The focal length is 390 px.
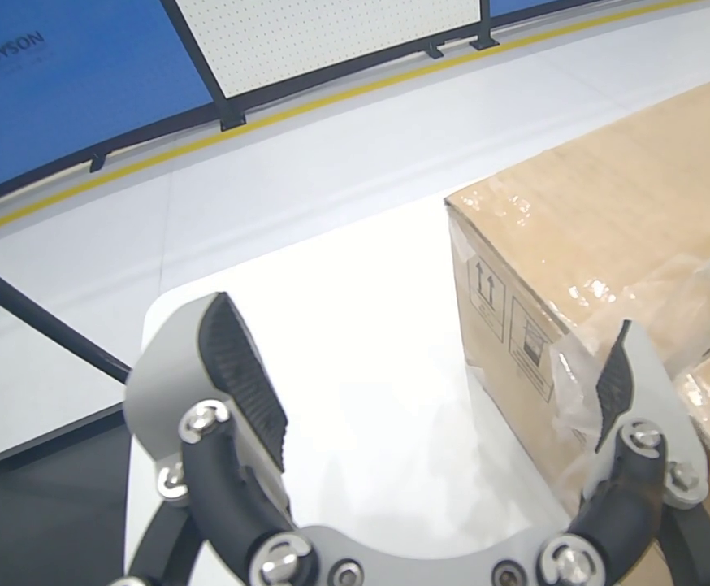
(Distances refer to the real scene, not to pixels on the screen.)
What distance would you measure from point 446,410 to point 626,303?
187 mm

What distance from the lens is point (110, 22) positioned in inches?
71.16

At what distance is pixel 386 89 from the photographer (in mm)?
2054

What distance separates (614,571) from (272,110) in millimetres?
2444

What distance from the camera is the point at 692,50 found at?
5.310 ft

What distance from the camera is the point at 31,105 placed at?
195.8 centimetres

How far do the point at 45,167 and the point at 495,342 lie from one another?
2.630m

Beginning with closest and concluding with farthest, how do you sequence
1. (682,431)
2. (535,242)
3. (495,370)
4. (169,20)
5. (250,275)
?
(682,431) < (535,242) < (495,370) < (250,275) < (169,20)

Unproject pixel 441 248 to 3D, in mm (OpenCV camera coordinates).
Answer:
(86, -45, 381)

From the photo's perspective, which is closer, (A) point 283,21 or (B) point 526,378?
(B) point 526,378

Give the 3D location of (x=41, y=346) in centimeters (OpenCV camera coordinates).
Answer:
(-106.6, 18.4, 146.7)

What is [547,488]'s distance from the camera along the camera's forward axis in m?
0.227

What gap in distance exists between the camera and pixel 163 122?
2142mm

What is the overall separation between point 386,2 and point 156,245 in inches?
62.79

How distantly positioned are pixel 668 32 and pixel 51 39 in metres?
2.957

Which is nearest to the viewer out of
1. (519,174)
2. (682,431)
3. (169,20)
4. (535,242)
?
(682,431)

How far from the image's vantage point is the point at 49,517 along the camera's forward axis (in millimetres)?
592

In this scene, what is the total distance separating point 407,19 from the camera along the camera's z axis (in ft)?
6.586

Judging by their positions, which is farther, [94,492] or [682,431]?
[94,492]

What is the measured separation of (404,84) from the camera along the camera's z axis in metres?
2.042

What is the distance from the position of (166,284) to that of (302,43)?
137.7 centimetres

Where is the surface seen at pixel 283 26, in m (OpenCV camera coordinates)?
(-0.343, -1.278, 1.942)

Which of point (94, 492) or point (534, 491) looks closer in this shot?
point (534, 491)
